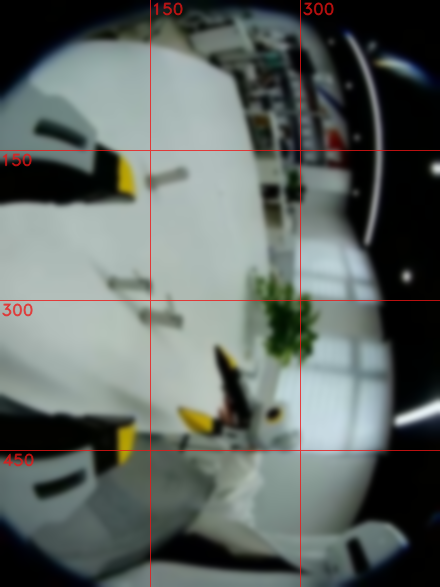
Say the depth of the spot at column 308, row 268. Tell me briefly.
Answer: Looks like 3228 millimetres.
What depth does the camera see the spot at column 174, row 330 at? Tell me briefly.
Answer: It's about 364 millimetres away.
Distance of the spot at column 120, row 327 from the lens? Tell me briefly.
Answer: The camera is 240 millimetres from the spot at column 120, row 327.
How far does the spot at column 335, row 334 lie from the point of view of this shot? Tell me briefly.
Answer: About 2388 millimetres.
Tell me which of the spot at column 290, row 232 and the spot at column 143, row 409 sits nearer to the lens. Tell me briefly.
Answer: That's the spot at column 143, row 409.
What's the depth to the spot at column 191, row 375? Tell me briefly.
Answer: 454 millimetres or so.
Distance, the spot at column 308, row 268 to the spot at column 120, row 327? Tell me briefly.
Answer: 3574 millimetres
